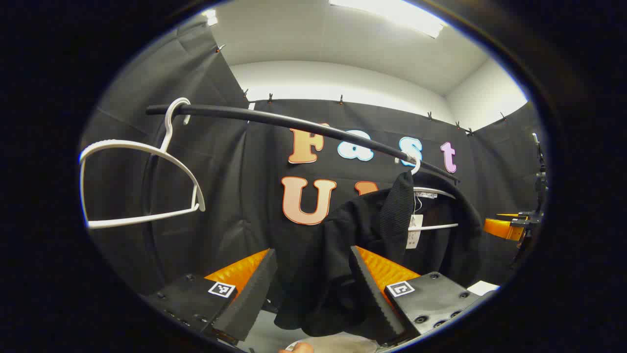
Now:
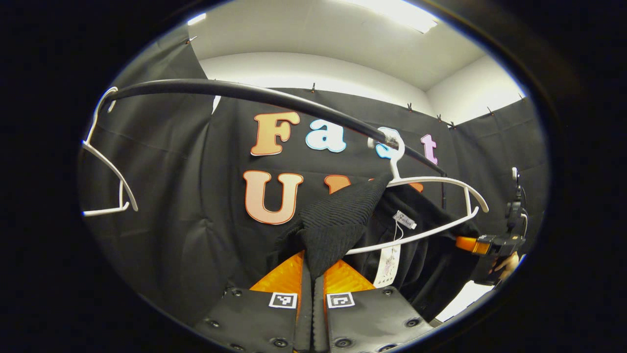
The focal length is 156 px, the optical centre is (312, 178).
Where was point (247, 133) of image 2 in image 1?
[283, 142]
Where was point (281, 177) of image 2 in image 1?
[316, 183]
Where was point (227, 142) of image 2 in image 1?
[264, 151]
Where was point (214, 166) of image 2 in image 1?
[253, 172]
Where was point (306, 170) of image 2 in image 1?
[338, 177]
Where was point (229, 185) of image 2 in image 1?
[266, 189]
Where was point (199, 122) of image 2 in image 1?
[238, 131]
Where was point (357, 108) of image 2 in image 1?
[382, 118]
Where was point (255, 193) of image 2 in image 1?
[292, 197]
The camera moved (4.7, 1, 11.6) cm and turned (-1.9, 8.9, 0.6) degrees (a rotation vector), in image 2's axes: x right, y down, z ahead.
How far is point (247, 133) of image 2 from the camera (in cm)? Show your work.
Same point in image 1: (283, 142)
Lens distortion: too large to triangulate
Depth by eye ≈ 92.9 cm
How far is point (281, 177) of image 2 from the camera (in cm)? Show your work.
Same point in image 1: (316, 183)
Lens distortion: small
Corrected for the turn = (316, 183) rotated by (1.9, -8.9, -0.6) degrees = (292, 178)
Parallax in x = 292 - 281 = 11 px
Pixels from centre = 292 - 312 = -20 px
Depth = (focal length · move right - pixels from centre · move ahead) / parallax = (156 · 4.7 - (-20) · 11.6) / 11 = (733.2 - (-232)) / 11 = 965.2 / 11 = 87.7 cm
